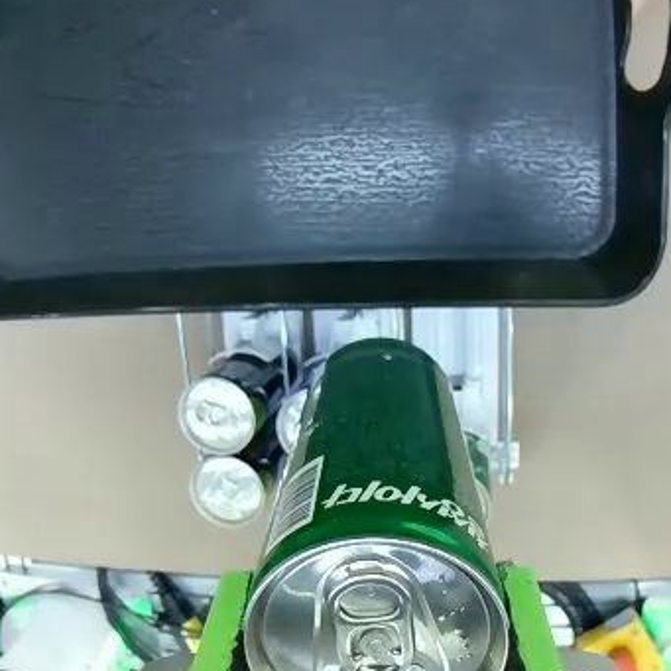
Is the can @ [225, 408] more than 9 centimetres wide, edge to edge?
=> No.
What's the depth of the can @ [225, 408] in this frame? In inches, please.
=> 17.3 inches.
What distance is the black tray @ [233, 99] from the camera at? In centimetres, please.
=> 32.2 centimetres.
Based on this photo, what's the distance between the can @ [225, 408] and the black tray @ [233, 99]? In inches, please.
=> 7.7 inches.
